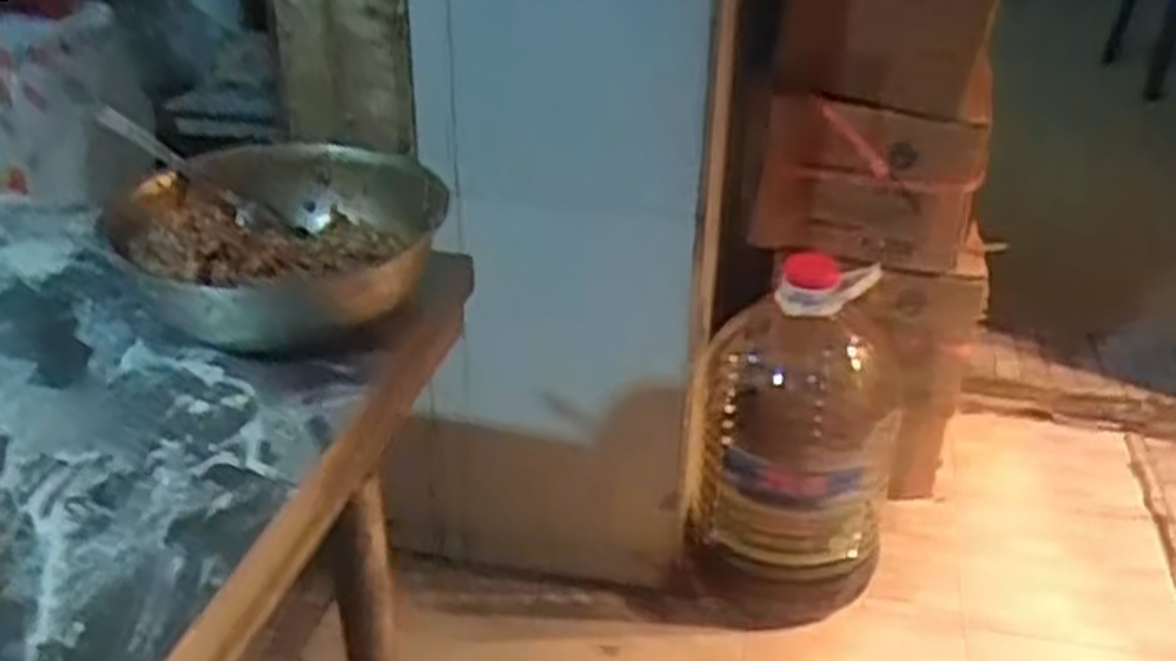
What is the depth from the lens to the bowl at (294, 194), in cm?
81.4
